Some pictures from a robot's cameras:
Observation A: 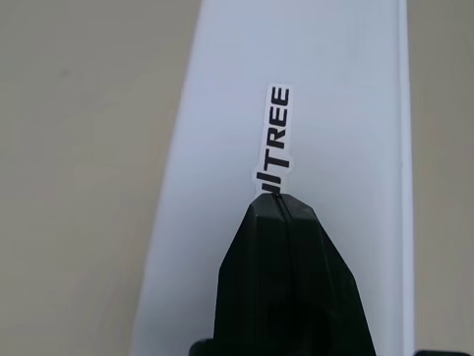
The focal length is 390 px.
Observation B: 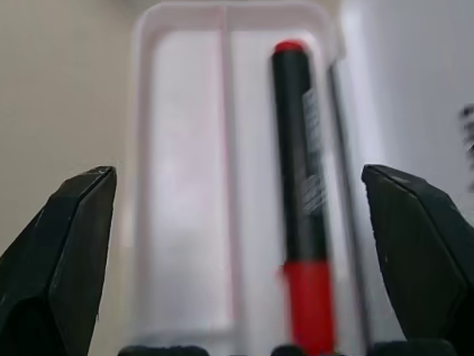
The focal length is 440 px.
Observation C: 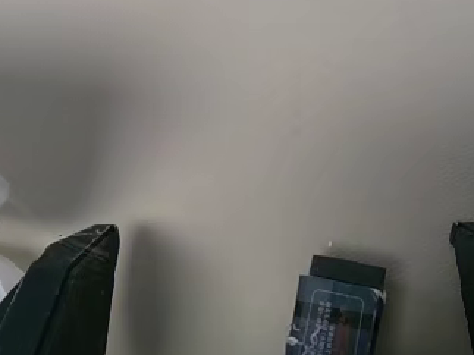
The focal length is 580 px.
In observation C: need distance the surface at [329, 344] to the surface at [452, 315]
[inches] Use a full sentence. The segment joining the surface at [329, 344] and the surface at [452, 315] has a length of 1.1 inches.
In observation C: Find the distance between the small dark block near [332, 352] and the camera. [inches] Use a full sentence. The camera is separated from the small dark block near [332, 352] by 4.0 inches.
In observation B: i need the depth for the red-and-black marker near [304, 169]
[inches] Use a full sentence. Seen from the camera, the red-and-black marker near [304, 169] lies at a depth of 6.6 inches.
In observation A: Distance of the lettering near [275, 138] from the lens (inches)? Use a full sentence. The range from the camera to the lettering near [275, 138] is 5.5 inches.
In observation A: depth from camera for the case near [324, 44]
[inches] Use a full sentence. The case near [324, 44] sits 6.0 inches from the camera.
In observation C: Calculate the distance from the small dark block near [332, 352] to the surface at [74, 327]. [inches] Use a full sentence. The distance from the small dark block near [332, 352] to the surface at [74, 327] is 1.8 inches.
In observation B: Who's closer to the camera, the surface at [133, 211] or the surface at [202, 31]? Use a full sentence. Of the surface at [202, 31] and the surface at [133, 211], the one nearer the lens is the surface at [133, 211].
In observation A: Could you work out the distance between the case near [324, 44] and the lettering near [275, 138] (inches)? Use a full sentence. The segment joining the case near [324, 44] and the lettering near [275, 138] has a length of 1.7 inches.
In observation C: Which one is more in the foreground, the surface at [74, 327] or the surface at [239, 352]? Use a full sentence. Between the surface at [74, 327] and the surface at [239, 352], the one that comes first in depth is the surface at [74, 327].
